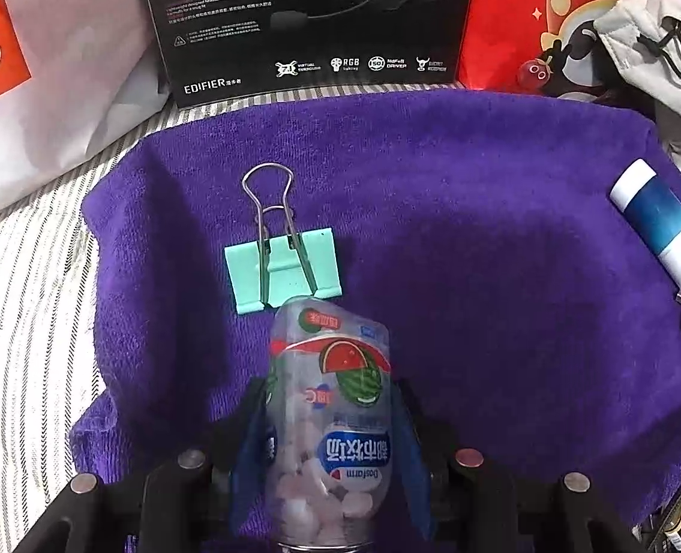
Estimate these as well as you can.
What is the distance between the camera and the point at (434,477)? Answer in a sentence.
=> From where the picture was taken, the point at (434,477) is about 68 millimetres away.
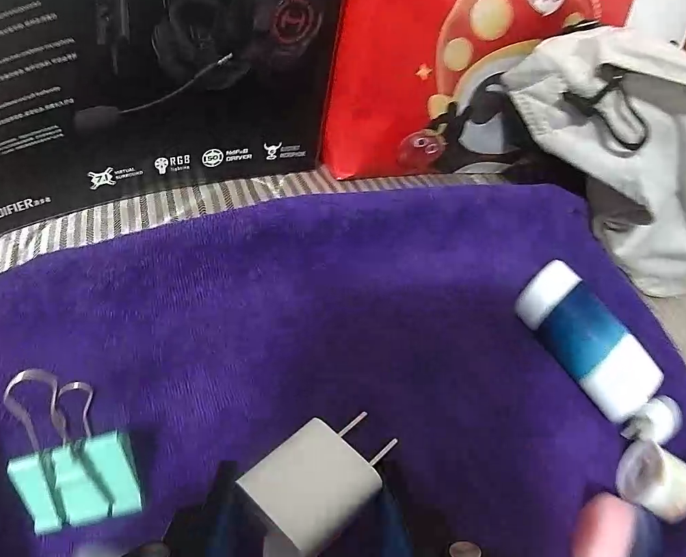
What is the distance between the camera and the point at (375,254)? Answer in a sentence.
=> From where the picture was taken, the point at (375,254) is about 193 millimetres away.
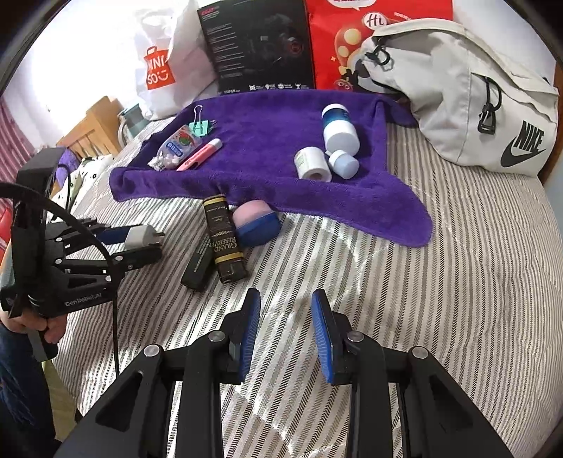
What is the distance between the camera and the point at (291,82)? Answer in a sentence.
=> From where the picture was taken, the point at (291,82) is about 328 millimetres away.
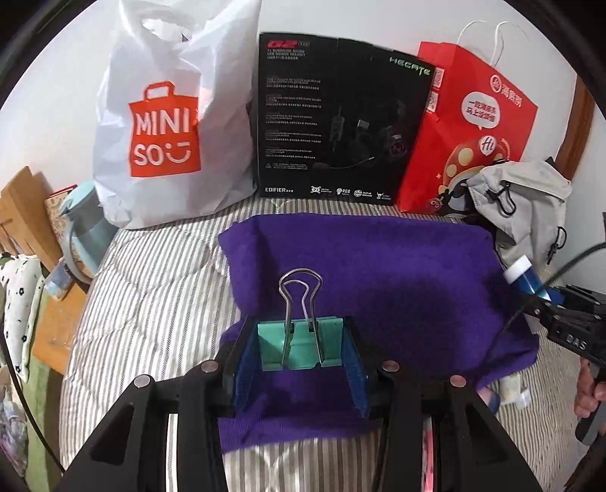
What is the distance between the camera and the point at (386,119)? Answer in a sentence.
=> From where the picture was taken, the point at (386,119) is about 235 millimetres away.
